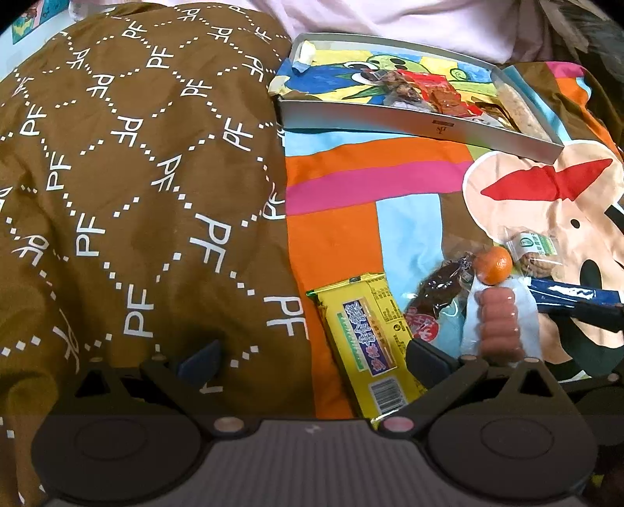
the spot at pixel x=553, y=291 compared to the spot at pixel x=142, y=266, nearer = spot at pixel x=142, y=266
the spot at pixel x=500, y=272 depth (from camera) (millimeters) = 204
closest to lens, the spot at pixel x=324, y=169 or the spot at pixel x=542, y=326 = spot at pixel x=542, y=326
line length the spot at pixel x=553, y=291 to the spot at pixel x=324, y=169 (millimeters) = 249
